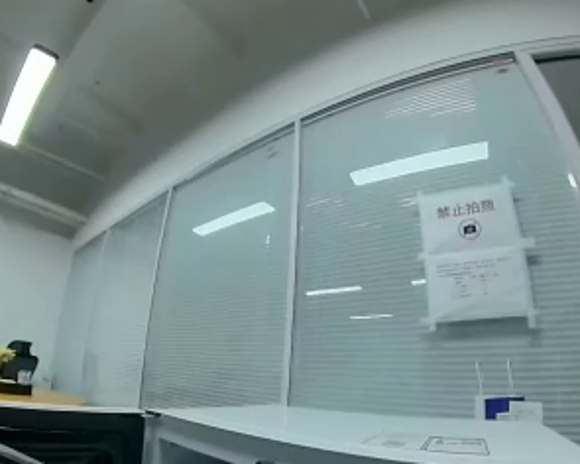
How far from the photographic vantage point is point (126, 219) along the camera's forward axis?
2.377 metres

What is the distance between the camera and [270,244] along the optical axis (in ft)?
4.407

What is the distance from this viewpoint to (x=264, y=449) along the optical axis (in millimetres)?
185

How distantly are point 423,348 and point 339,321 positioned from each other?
0.995 feet

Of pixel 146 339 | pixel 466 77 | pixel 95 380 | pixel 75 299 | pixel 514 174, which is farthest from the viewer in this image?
pixel 75 299

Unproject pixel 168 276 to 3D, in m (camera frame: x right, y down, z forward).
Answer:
(-0.732, 0.244, 1.689)

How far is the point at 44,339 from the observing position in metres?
2.455

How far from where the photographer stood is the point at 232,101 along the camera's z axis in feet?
6.941

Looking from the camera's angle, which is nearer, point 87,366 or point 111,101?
point 87,366

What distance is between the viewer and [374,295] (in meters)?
0.989

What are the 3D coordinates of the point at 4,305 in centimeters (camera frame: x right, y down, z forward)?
(-297.9, 57.5, 225.9)

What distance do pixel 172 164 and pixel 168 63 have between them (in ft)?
3.292

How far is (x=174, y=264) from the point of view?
1700 mm

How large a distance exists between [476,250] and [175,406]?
146.4 cm

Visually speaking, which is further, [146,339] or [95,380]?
[95,380]

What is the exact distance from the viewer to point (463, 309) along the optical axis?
2.698ft

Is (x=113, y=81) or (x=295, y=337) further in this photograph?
(x=113, y=81)

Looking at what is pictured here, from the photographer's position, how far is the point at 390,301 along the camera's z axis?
0.952 meters

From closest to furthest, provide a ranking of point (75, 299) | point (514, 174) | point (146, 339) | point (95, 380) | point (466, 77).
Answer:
point (514, 174)
point (466, 77)
point (146, 339)
point (95, 380)
point (75, 299)

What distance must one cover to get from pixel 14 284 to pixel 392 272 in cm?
360.5

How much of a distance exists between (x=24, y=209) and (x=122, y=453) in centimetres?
392.8

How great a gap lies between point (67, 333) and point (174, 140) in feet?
6.962

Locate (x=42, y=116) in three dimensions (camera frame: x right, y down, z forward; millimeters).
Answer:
(-2578, -1420, 2657)
